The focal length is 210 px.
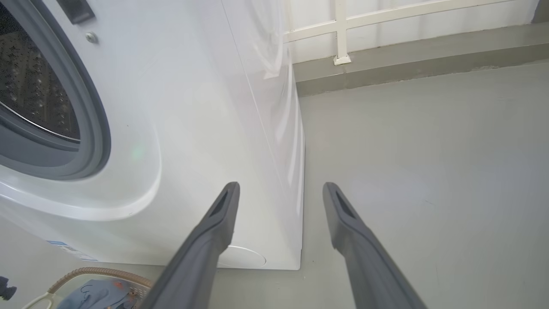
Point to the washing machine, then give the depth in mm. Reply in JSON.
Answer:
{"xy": [193, 107], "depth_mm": 165}

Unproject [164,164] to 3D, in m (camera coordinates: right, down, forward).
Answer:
(-0.113, 0.009, 0.214)

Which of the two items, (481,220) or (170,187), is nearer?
(170,187)

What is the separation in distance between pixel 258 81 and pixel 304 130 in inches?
20.32

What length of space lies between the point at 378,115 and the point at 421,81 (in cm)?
27.5

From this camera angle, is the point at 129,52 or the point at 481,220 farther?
the point at 481,220

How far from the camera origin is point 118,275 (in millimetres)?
328

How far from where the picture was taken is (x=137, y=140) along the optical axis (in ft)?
0.73

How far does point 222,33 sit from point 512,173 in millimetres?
644

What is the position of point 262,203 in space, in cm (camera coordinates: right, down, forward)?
(-1.4, 5.4, 24.0)

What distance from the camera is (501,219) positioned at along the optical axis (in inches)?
14.87

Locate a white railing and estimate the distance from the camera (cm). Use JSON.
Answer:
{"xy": [339, 29], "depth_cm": 77.6}

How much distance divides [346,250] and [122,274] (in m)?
0.40

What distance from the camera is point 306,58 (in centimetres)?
92.7

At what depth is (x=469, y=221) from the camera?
392 millimetres

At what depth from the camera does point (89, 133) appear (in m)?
0.22

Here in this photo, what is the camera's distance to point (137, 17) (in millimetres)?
125

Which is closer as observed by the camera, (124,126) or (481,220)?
(124,126)

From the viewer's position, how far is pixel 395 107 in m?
0.71
